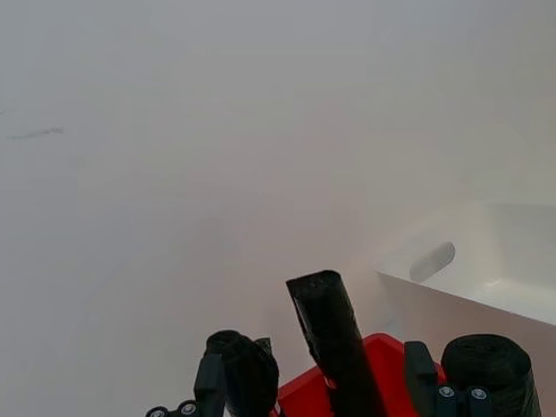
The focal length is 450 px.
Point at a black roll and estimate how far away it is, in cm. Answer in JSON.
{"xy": [320, 297], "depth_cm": 36.5}
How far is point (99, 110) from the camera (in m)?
0.402
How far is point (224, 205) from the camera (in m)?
0.465
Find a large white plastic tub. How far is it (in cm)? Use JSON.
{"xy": [555, 279], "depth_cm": 51.5}
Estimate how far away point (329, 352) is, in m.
0.376
